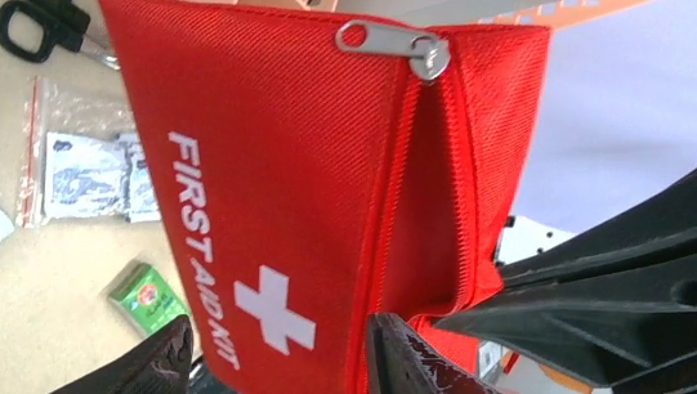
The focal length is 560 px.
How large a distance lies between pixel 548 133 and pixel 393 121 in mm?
738

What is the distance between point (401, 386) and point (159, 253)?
33.8cm

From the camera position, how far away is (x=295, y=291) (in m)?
0.177

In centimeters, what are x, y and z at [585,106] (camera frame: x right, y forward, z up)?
(31.7, 76.8, 12.1)

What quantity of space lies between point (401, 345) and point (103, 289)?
1.031ft

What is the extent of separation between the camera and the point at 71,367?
35.9cm

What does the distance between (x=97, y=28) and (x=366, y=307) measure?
0.923 ft

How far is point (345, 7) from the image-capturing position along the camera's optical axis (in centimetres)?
42.9

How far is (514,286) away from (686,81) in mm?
625

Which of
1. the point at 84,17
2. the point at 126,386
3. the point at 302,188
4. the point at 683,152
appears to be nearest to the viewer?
the point at 126,386

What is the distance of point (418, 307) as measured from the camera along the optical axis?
0.559 feet

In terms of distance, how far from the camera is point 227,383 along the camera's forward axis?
226 mm

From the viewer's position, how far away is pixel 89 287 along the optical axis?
1.190 ft

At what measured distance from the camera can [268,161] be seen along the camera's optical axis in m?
0.161

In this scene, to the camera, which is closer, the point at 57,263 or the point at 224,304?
the point at 224,304

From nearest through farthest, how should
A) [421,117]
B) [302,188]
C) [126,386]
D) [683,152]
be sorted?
[126,386] < [421,117] < [302,188] < [683,152]

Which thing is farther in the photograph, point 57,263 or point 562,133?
point 562,133

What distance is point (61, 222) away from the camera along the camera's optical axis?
0.341 meters

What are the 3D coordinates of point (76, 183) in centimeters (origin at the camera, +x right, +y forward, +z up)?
(-17.2, 34.0, 0.9)

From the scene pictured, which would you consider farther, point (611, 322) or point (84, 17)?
point (84, 17)

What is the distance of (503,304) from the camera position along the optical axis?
0.188 metres

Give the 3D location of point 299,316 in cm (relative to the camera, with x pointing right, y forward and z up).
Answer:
(-1.6, 18.1, -3.9)
